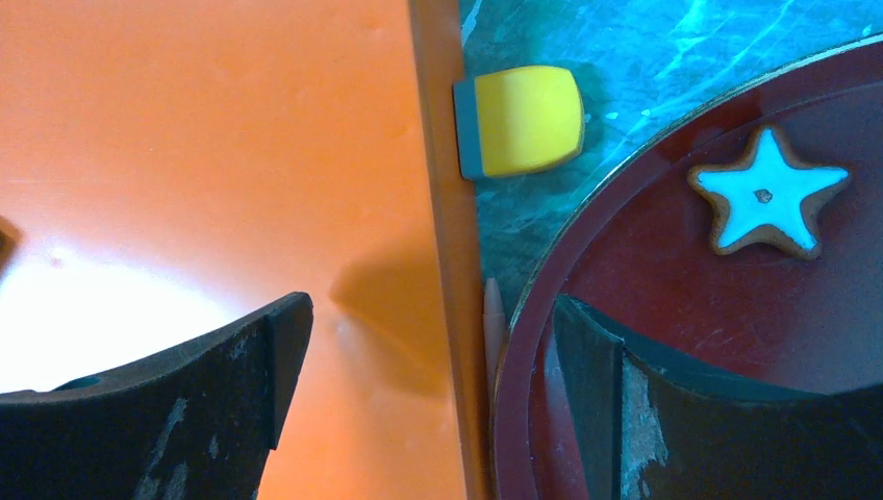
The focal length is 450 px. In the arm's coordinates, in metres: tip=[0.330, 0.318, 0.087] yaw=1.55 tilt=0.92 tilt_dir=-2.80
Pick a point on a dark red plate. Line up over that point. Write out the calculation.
Dark red plate: pixel (771, 315)
Where the gripper would land: (441, 301)
Offset right in the picture ≈ 0.107 m
Offset up in the picture ≈ -0.008 m
Picture right, in the arm's axes = (cos(yaw), sin(yaw)) = (cos(1.55), sin(1.55)) = (0.021, 1.000)
Picture up, in the arm's axes = (-sin(yaw), cos(yaw)) = (-1.000, 0.021)
Move = offset right × picture right + offset up × picture up = 0.107 × (0.021, 1.000) + (-0.008) × (-1.000, 0.021) = (0.010, 0.107) m
Goal = tip + move = (0.330, 0.318) + (0.010, 0.107) = (0.340, 0.425) m
Length of the move = √(0.010² + 0.107²) = 0.107 m
Lined up before moving (within 0.02 m)? 0.107 ≥ 0.02, so no
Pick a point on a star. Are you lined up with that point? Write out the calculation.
Star: pixel (767, 192)
Where the gripper would land: (441, 301)
Offset right in the picture ≈ 0.103 m
Offset up in the picture ≈ 0.038 m
Picture right, in the arm's axes = (cos(yaw), sin(yaw)) = (cos(1.55), sin(1.55)) = (0.021, 1.000)
Picture up, in the arm's axes = (-sin(yaw), cos(yaw)) = (-1.000, 0.021)
Move = offset right × picture right + offset up × picture up = 0.103 × (0.021, 1.000) + 0.038 × (-1.000, 0.021) = (-0.036, 0.104) m
Goal = tip + move = (0.330, 0.318) + (-0.036, 0.104) = (0.294, 0.422) m
Length of the move = √((-0.036)² + 0.104²) = 0.110 m
Lined up (within 0.02 m)? 0.110 ≥ 0.02, so no
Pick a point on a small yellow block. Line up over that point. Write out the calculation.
Small yellow block: pixel (528, 103)
Where the gripper would land: (441, 301)
Offset right in the picture ≈ 0.018 m
Offset up in the picture ≈ 0.076 m
Picture right, in the arm's axes = (cos(yaw), sin(yaw)) = (cos(1.55), sin(1.55)) = (0.021, 1.000)
Picture up, in the arm's axes = (-sin(yaw), cos(yaw)) = (-1.000, 0.021)
Move = offset right × picture right + offset up × picture up = 0.018 × (0.021, 1.000) + 0.076 × (-1.000, 0.021) = (-0.076, 0.020) m
Goal = tip + move = (0.330, 0.318) + (-0.076, 0.020) = (0.254, 0.338) m
Length of the move = √((-0.076)² + 0.020²) = 0.079 m
Lined up before moving (within 0.02 m)? 0.079 ≥ 0.02, so no
